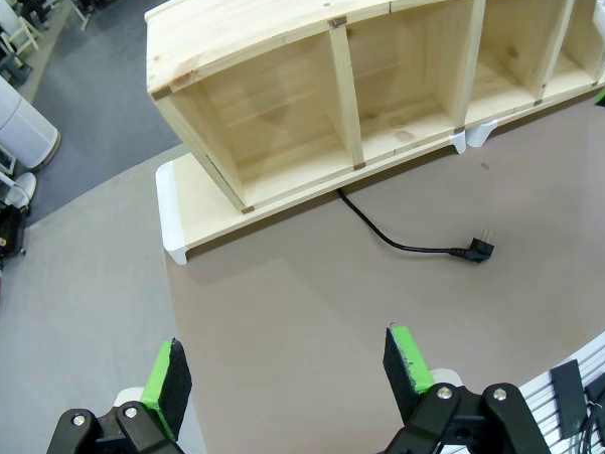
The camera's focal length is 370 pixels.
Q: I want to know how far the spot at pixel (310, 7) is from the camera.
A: 34.6 centimetres
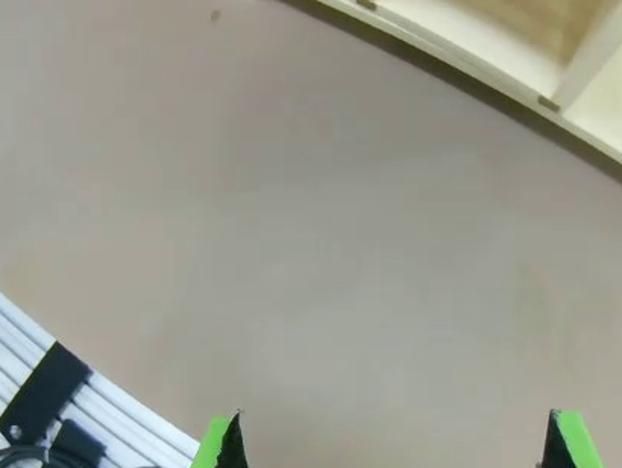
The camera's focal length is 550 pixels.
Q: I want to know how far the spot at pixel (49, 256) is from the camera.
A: 49.4 centimetres
